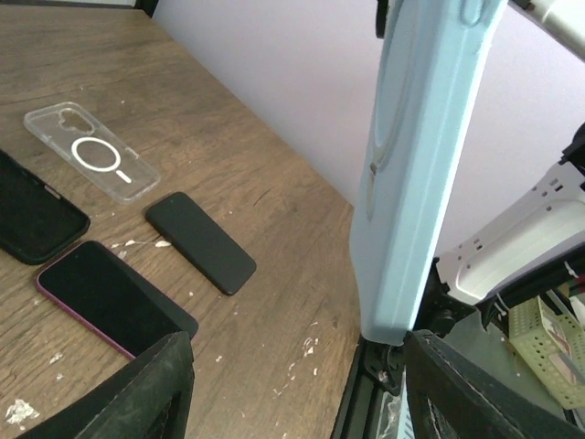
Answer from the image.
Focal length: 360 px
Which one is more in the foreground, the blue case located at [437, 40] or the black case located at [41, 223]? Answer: The blue case, I think.
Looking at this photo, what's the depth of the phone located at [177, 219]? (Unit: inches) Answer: The camera is 17.6 in from the phone located at [177, 219].
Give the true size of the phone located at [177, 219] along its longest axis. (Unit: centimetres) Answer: I make the phone located at [177, 219] about 14.8 cm.
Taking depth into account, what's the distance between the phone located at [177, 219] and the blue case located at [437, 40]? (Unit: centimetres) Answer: 41.9 cm
